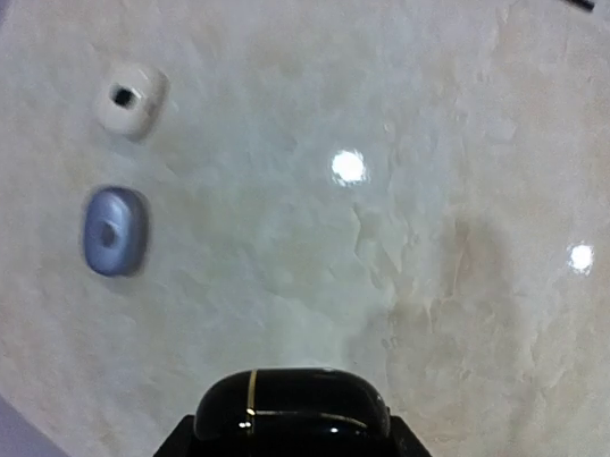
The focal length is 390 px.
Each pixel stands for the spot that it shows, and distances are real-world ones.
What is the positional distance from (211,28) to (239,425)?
0.250 m

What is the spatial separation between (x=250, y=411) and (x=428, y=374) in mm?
177

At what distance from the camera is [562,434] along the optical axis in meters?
0.190

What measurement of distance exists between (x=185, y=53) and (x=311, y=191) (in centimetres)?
13.3

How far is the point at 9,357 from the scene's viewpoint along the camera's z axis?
31.8 centimetres

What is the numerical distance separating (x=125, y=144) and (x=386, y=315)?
8.48 inches

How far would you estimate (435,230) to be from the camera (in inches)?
8.22

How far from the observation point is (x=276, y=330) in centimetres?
23.6

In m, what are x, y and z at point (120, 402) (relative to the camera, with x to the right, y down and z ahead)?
(-0.153, 0.145, 0.275)

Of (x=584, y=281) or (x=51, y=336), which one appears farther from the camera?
(x=51, y=336)

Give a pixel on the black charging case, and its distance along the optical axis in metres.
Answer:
[292,424], 0.065 metres

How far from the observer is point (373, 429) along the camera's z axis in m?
0.069

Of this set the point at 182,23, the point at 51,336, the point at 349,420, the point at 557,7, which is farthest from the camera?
the point at 51,336

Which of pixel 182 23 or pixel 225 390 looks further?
pixel 182 23

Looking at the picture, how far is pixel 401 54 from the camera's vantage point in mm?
208

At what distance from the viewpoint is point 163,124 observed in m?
0.250

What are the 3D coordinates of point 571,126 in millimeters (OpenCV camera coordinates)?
(156, -60, 184)

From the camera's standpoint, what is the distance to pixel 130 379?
0.885 ft
